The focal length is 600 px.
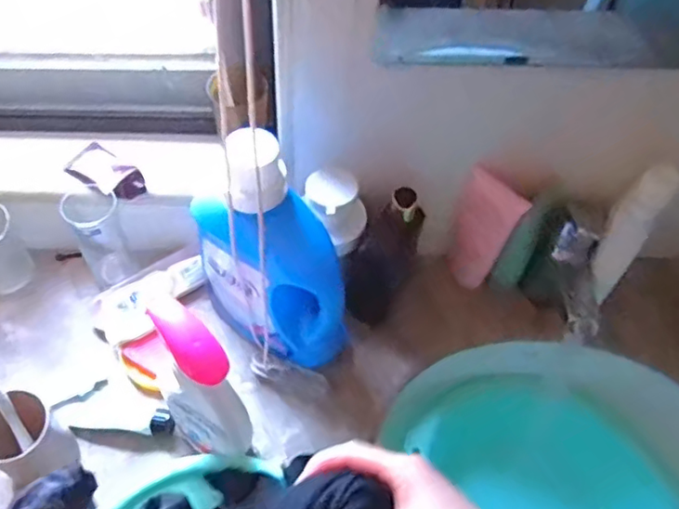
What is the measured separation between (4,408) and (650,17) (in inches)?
55.05

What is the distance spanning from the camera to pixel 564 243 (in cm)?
68.0

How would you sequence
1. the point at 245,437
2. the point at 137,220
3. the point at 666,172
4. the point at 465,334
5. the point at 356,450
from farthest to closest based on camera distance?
the point at 465,334, the point at 137,220, the point at 666,172, the point at 245,437, the point at 356,450

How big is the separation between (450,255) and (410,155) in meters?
0.14

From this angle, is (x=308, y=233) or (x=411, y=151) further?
(x=411, y=151)

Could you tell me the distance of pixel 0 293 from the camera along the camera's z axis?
2.429 ft

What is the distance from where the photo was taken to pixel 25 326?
0.71m

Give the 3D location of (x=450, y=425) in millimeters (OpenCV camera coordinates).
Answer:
(133, 207, 725)

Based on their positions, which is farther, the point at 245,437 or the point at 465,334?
the point at 465,334

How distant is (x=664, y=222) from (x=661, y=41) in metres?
0.58

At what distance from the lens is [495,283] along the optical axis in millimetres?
778

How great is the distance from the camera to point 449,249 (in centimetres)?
77.3

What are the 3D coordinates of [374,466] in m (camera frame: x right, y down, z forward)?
(0.024, 0.144, 0.402)

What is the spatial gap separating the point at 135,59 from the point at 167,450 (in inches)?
18.18

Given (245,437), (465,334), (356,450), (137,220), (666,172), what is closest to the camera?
(356,450)

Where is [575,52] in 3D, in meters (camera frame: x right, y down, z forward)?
(0.396, -0.339, 1.066)

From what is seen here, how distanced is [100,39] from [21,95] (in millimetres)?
128

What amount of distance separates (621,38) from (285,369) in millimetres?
890

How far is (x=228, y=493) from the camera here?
1.742ft

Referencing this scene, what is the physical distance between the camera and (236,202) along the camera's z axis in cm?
52.7

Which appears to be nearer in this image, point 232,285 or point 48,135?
point 232,285

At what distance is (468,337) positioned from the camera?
76.3 cm

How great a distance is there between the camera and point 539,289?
0.77 metres
